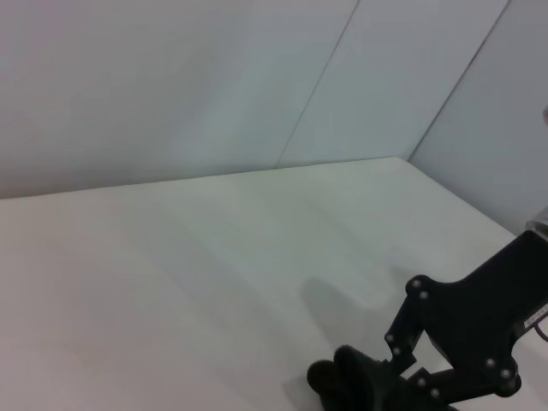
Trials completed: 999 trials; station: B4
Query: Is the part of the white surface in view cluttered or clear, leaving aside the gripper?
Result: The white surface is clear, with nothing lying on it.
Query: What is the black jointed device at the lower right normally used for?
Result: It is normally used for gripping and moving objects.
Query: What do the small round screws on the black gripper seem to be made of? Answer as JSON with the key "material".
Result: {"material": "metal"}
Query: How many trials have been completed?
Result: 999 trials have been completed.
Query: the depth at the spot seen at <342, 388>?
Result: I'd estimate 0.330 metres.
